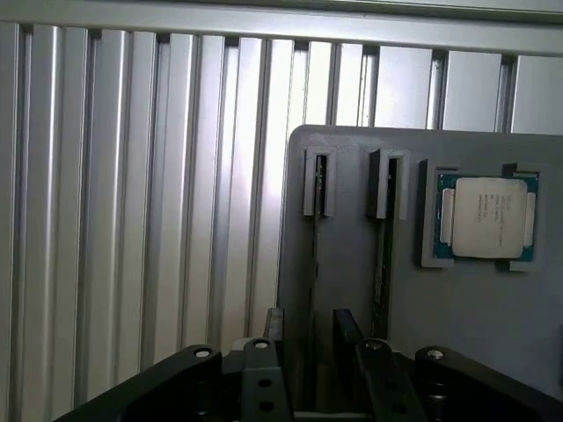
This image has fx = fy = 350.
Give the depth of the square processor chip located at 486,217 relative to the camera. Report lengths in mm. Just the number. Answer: 179
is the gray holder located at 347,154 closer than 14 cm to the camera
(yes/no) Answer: no
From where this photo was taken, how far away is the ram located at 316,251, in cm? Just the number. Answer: 19.3
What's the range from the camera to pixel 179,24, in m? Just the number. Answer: 0.197
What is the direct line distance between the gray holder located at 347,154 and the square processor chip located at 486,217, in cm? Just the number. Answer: 7.9
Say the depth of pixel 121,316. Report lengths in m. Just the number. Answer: 0.203
